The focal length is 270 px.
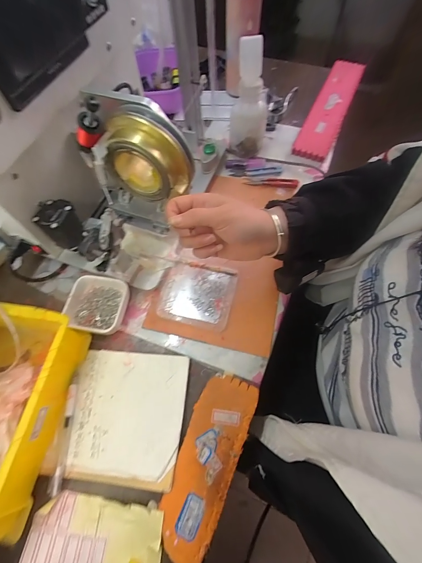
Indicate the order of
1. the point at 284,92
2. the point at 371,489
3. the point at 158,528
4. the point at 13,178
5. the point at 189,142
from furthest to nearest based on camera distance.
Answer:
the point at 284,92
the point at 189,142
the point at 13,178
the point at 158,528
the point at 371,489

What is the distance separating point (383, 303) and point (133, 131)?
1.057ft

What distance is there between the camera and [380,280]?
27.3 centimetres

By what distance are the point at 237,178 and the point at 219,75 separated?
35.6 centimetres

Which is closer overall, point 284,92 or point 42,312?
point 42,312

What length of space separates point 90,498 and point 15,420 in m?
0.126

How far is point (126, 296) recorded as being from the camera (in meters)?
0.402

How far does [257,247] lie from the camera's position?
1.072 ft

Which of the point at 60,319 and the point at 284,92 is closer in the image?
the point at 60,319

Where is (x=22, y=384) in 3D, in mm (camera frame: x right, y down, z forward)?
(-236, 129, 339)

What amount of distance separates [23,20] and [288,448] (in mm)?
511

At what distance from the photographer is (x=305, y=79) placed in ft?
2.058

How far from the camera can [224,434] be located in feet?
1.083

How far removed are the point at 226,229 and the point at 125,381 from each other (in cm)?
24.1

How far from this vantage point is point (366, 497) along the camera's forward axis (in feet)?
0.553

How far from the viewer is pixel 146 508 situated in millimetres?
303

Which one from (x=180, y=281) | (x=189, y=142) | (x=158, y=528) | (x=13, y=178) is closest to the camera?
(x=158, y=528)

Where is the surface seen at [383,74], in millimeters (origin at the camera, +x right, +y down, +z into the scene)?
(994, -1195, 1555)

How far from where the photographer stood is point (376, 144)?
182.4 cm

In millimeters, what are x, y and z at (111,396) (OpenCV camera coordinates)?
(-131, 151, 356)

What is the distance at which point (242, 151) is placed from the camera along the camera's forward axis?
533mm

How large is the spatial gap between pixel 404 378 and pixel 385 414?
0.035 m

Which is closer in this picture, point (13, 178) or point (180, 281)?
point (13, 178)
